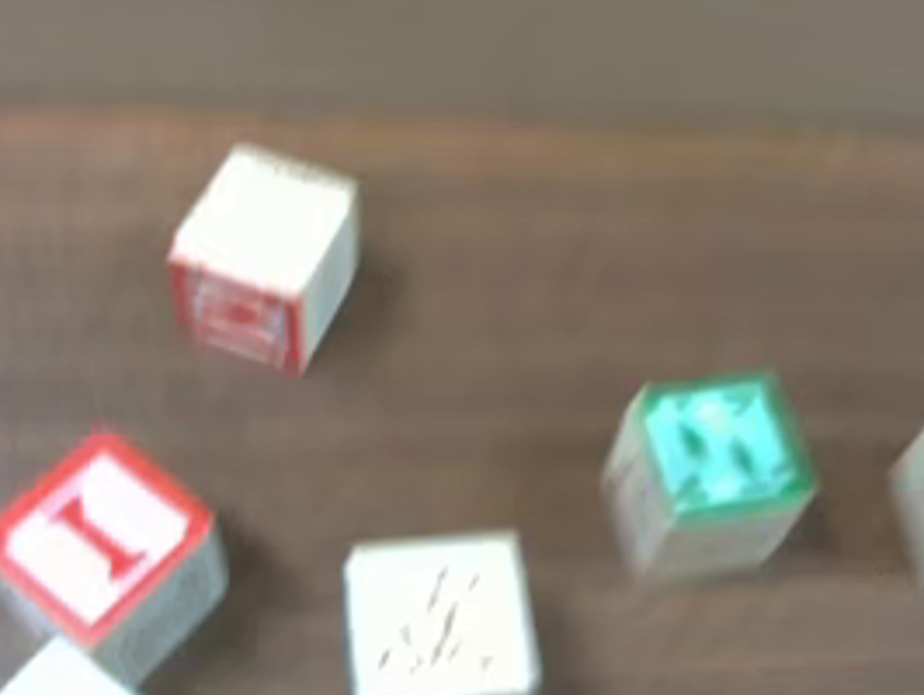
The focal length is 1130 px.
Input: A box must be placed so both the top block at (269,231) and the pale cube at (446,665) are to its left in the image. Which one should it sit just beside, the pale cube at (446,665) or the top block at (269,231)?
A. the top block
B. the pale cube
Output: B
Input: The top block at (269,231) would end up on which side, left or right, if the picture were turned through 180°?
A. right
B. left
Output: A
